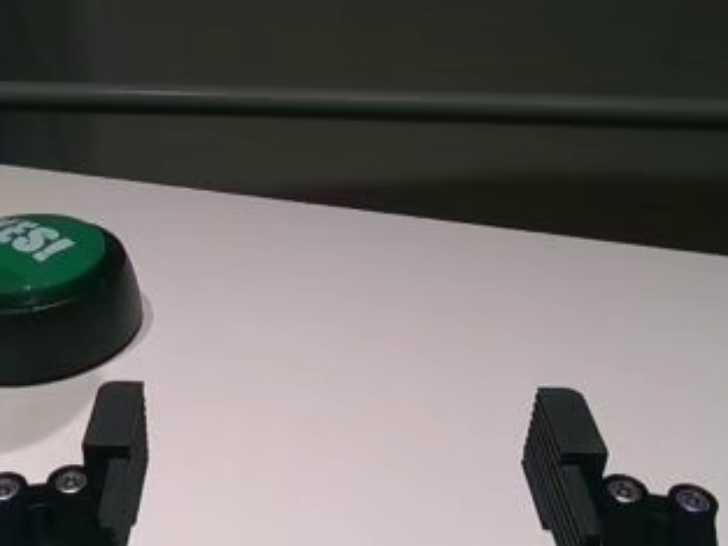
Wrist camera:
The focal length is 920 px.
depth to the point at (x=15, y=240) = 340 mm.
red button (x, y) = Not in view.
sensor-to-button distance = 320 mm.
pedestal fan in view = No.
